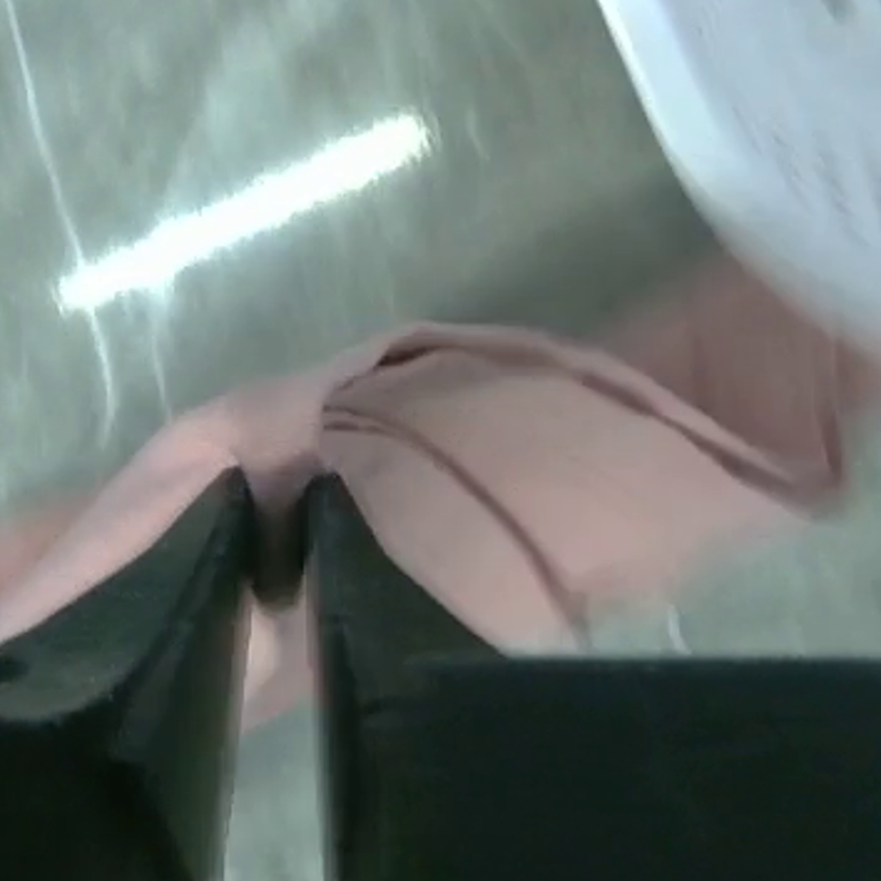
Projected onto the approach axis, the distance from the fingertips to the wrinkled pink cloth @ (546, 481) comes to 6.3 cm.
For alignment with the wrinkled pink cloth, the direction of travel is right.
